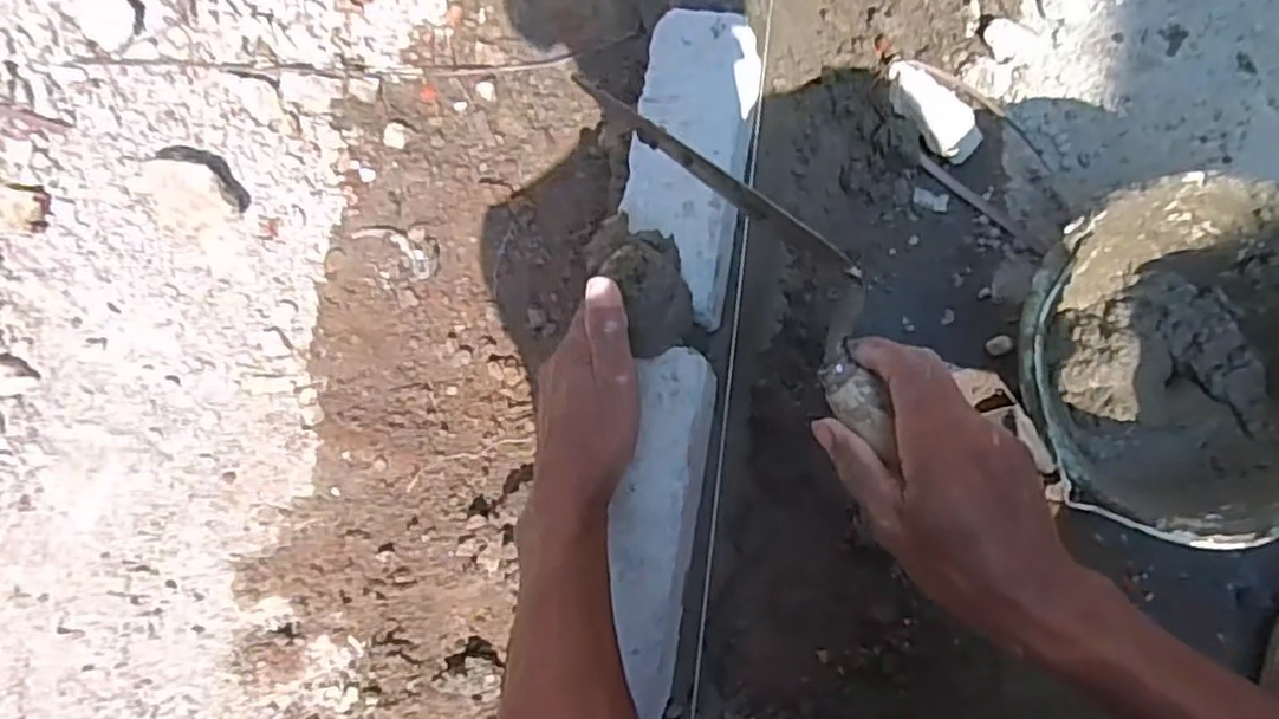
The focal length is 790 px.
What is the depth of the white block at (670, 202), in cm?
59.4
